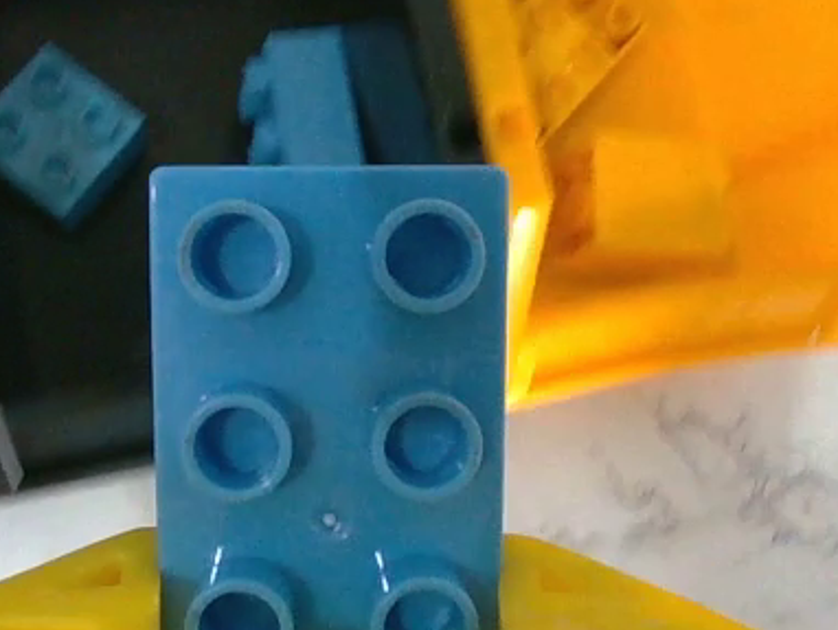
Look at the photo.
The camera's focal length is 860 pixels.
Suppose a depth-based mist overlay is applied to the picture. Which of the blue lego near (58, 132) or the blue brick near (332, 297) would be hidden more by the mist?
a. the blue lego b. the blue brick
a. the blue lego
If we want the blue brick near (332, 297) and the blue lego near (58, 132) less likely to touch, which way should the blue lego near (58, 132) be nudged sideways in the picture, left or right?
a. right b. left
b. left
If the robot grabbed at the view's centre and missed the blue lego near (58, 132), on which side of the blue lego near (58, 132) did that attempt land, right or left?
a. right b. left
a. right
